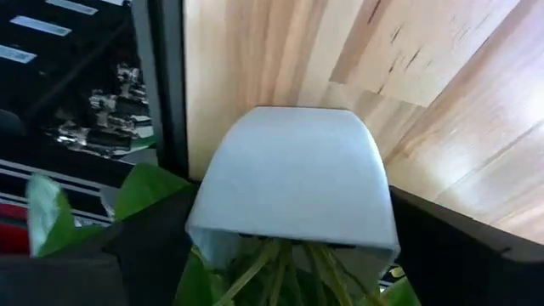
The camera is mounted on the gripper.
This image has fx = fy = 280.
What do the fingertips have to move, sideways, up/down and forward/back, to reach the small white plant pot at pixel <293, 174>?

0.3cm to the left, then 1.7cm up, then 1.3cm back

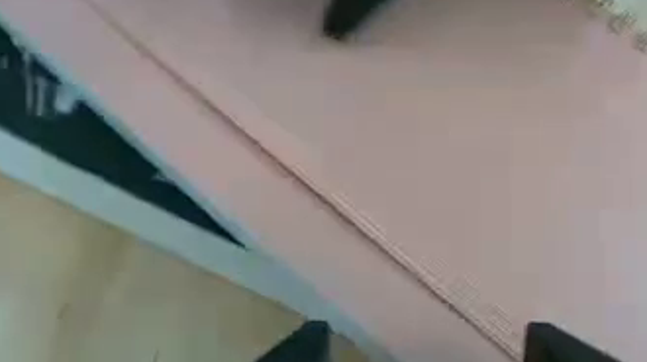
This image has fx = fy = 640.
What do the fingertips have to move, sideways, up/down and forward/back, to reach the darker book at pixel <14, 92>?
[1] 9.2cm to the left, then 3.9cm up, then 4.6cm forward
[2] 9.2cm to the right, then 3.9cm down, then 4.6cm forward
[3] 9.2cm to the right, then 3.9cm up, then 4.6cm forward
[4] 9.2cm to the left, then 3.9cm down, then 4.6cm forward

1

